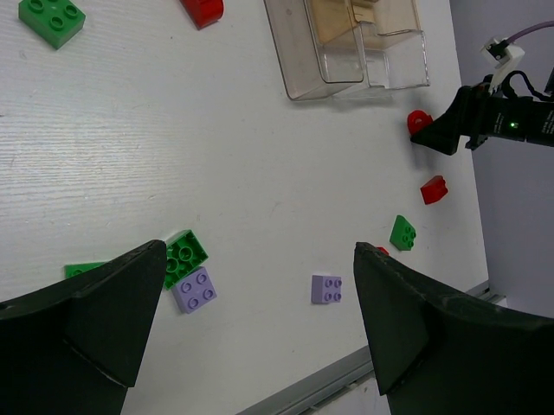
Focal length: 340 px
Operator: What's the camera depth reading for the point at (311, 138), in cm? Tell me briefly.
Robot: Looks like 43.8 centimeters.
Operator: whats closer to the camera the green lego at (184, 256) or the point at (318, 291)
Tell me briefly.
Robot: Closer: the green lego at (184, 256)
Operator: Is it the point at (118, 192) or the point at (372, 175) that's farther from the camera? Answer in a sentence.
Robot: That would be the point at (372, 175).
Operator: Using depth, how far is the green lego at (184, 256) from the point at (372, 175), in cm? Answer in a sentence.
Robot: My estimate is 31.8 centimeters.
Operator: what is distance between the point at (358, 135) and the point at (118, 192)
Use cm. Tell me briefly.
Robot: Around 34.5 centimeters, point to point.
